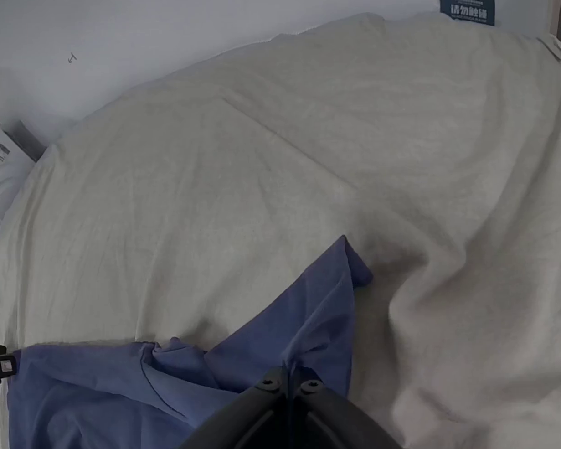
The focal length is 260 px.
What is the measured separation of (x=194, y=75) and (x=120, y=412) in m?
0.59

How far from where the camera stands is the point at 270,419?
0.225ft

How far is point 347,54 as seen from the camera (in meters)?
0.36

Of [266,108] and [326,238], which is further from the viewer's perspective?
[266,108]

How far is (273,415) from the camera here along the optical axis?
71mm

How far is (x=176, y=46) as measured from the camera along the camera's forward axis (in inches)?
26.00

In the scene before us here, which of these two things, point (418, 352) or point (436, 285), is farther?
point (436, 285)

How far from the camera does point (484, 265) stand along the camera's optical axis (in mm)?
137

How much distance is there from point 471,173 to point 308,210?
0.14 meters

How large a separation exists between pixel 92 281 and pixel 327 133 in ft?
0.99

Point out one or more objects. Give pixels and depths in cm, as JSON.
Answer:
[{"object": "shirt", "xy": [118, 393], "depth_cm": 15.5}]

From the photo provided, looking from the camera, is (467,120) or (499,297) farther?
(467,120)

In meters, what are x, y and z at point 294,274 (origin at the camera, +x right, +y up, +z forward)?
(0.010, -0.034, 0.175)

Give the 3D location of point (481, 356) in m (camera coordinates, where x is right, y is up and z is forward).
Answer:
(0.114, -0.071, 0.103)

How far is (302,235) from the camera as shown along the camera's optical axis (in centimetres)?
19.1

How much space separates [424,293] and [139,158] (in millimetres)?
391

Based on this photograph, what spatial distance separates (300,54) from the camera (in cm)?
40.3

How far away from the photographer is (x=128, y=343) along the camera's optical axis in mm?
185
